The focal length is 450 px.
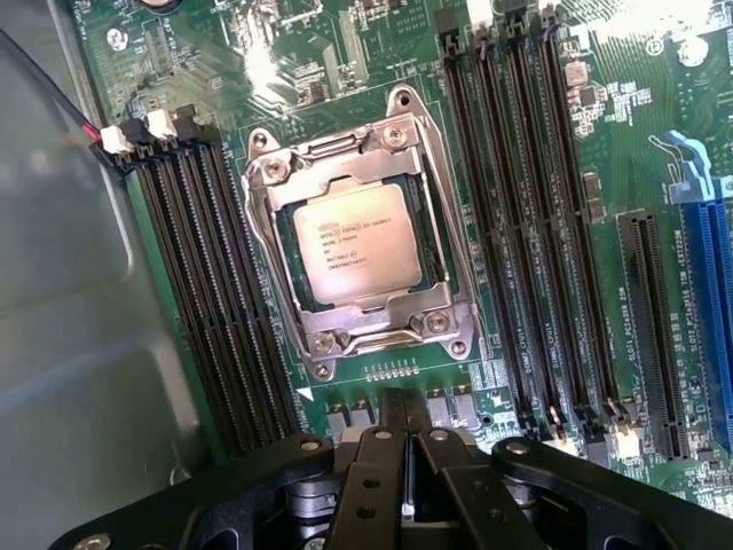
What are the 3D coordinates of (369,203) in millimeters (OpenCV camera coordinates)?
(1, -28, 164)

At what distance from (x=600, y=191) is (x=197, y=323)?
16.5 centimetres

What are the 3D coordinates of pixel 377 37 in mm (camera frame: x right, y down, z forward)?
(4, -87, 160)

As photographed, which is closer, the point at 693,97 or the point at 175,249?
the point at 693,97

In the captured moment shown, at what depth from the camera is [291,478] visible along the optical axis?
0.097 m

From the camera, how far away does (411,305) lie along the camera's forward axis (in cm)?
16.9

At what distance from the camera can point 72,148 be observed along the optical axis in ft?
0.553

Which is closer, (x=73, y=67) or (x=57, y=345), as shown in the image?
(x=57, y=345)

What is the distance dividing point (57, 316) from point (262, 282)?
2.83 inches

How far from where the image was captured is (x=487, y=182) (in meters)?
0.160

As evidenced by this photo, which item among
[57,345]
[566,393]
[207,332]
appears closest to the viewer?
[57,345]

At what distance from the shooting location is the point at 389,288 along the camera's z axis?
169 mm

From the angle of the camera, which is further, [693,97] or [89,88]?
[89,88]

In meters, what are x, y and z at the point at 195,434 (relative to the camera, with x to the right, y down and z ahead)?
(-0.078, 0.070, 0.204)

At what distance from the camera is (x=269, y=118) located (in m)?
0.173

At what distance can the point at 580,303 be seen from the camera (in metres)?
0.163

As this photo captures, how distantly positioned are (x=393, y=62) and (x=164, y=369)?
0.514 ft

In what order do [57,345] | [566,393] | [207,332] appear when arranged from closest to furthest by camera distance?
[57,345] → [566,393] → [207,332]

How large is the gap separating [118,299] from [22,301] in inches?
1.57

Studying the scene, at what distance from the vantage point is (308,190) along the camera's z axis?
16.8cm

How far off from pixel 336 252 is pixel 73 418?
105 mm

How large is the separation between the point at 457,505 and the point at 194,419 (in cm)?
15.9

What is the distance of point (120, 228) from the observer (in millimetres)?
184
